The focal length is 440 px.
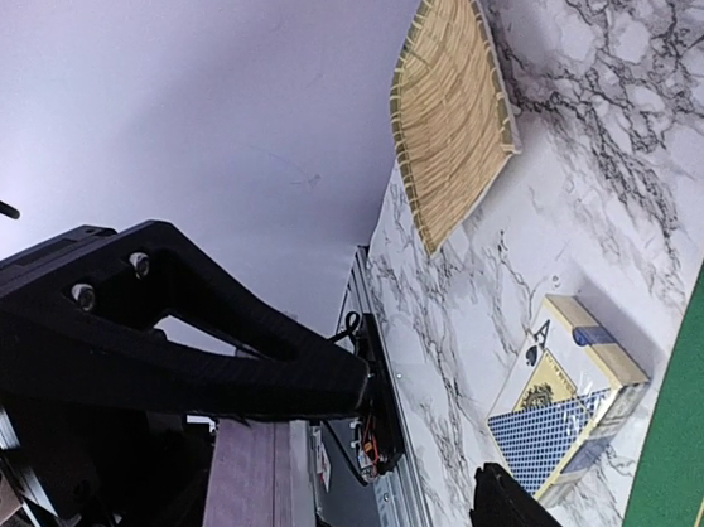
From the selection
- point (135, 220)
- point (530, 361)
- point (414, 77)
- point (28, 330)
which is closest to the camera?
point (28, 330)

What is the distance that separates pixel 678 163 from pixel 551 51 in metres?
0.12

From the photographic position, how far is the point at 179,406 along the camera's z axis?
0.08 m

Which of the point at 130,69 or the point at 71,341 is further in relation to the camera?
the point at 130,69

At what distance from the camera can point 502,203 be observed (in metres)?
0.27

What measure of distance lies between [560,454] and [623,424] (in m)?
0.03

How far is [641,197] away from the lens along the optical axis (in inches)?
6.24

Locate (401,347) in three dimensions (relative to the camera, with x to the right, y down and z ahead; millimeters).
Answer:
(51, 86, 439)

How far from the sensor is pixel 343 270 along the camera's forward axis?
0.68 metres

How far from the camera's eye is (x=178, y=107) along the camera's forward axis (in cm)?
46.1

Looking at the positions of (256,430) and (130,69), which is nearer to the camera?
(256,430)

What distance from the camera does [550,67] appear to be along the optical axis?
220mm

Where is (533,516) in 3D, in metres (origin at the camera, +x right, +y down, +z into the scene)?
(0.034, 0.047, 0.067)

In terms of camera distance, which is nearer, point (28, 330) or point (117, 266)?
point (28, 330)

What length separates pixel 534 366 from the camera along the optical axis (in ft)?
0.65

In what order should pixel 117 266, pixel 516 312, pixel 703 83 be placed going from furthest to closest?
pixel 516 312 > pixel 703 83 > pixel 117 266

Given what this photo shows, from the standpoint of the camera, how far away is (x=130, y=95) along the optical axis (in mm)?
436

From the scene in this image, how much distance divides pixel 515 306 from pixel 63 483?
24.3cm

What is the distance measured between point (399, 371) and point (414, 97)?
272mm

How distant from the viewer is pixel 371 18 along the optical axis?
0.43 m

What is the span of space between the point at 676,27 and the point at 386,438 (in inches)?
16.58

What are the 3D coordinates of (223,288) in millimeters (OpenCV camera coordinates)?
(-33, 6, 107)

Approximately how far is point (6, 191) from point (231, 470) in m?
0.63
